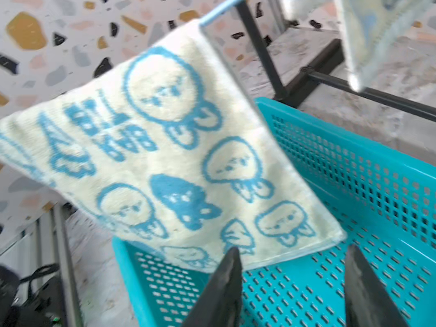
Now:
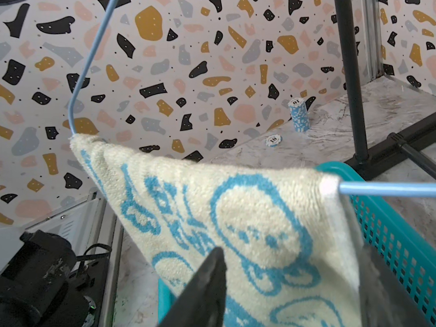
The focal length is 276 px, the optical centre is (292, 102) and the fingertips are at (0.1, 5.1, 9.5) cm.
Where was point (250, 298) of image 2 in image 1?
[182, 162]
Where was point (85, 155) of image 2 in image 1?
out of view
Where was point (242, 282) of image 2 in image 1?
[171, 150]
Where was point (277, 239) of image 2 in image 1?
[177, 85]
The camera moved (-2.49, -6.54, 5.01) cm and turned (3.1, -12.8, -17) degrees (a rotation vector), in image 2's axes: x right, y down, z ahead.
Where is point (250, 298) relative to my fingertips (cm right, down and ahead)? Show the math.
Match in image 1: (182, 162)
Lens distortion: small
Corrected for the turn = (182, 162) rotated by (-3.1, 12.8, 17) degrees = (233, 149)
Disparity in y = 149 − 298 = -149 px
Pixels from centre = 149 − 102 = 47 px
Depth = (focal length × move down − pixels from centre × move ahead) / disparity = (276 × (-6.54) − 47 × 5.01) / (-149) = (-1805.04 − 235.47) / (-149) = -2040.51 / (-149) = 13.7 cm
Right of the camera ≈ -2.1 cm
Down from the camera ≈ 9.1 cm
From the fingertips = (right, down, depth) − fingertips = (-2.1, 9.1, 13.7) − (0.1, 5.1, 9.5) = (-2.2, 4.0, 4.2) cm
Between the fingers? no
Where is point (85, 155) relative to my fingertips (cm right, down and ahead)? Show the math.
Match in image 1: out of view, so can't triangulate
Estimated depth ≈ 20.9 cm
Right of the camera ≈ -15.7 cm
Down from the camera ≈ 3.7 cm
From the fingertips = (right, down, depth) − fingertips = (-15.7, 3.7, 20.9) − (0.1, 5.1, 9.5) = (-15.8, -1.4, 11.4) cm
Between the fingers? no
